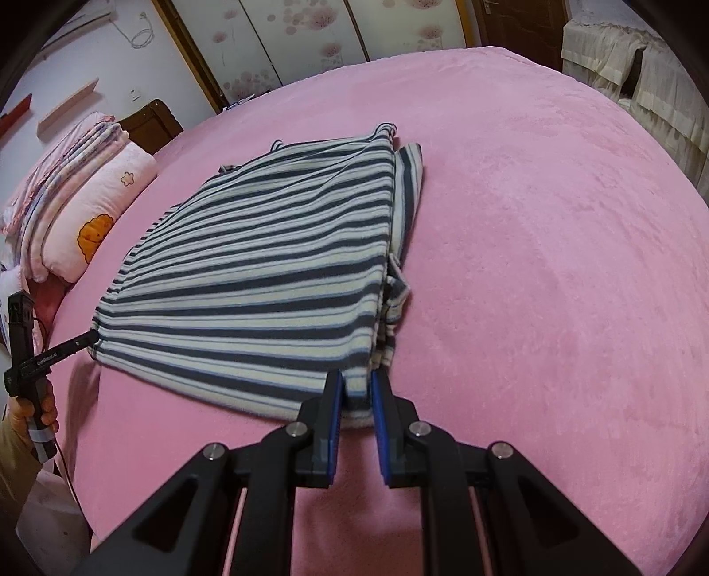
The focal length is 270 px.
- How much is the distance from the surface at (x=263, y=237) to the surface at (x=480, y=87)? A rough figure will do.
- about 45 cm
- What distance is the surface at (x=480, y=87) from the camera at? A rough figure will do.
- about 32 cm
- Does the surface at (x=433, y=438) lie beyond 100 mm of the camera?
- no
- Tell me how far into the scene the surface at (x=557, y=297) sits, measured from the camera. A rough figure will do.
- about 12 cm
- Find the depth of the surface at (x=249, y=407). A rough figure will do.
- about 14 cm
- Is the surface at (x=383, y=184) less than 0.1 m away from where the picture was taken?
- no
